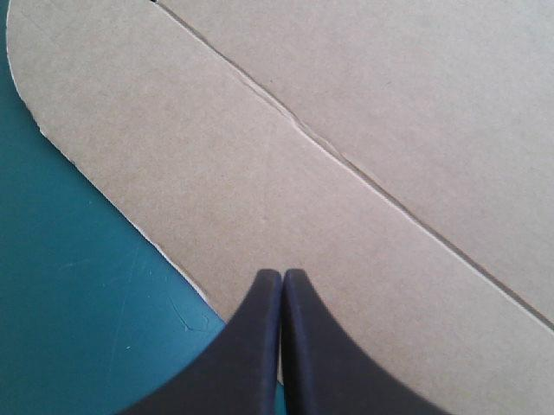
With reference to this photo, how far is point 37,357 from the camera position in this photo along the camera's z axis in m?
0.211

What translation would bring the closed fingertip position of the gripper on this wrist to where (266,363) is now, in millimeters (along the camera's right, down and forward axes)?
(-3, -2, -48)

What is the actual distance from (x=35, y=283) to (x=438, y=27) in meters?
0.270

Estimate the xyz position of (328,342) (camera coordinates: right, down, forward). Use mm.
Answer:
(10, 30, 82)

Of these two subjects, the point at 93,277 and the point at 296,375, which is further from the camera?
the point at 93,277

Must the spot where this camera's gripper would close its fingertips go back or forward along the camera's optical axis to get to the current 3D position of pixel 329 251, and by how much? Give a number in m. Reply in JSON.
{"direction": "forward", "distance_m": 0.101}

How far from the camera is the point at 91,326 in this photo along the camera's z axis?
21.5 centimetres

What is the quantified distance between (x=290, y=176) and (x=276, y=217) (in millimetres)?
24

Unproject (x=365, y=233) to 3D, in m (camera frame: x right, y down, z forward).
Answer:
(0.047, 0.024, 0.226)

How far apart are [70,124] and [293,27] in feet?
0.478

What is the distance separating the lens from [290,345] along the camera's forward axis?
90 mm

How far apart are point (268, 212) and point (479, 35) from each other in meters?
0.167

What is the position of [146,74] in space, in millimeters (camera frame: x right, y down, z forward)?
(-78, -68, 259)

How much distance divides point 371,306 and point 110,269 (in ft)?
0.445

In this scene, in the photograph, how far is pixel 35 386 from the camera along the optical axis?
20.7 cm

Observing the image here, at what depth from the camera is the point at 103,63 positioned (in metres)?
0.263

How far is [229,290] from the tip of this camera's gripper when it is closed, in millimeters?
103

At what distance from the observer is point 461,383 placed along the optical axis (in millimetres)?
202

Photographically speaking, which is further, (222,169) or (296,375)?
(222,169)

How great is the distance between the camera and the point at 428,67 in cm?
25.5

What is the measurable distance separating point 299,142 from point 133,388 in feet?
0.495

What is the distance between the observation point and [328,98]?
250 mm

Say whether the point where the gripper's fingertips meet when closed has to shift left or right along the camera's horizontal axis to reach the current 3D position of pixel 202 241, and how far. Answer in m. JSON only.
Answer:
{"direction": "left", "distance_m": 0.040}

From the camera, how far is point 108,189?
23.9 cm
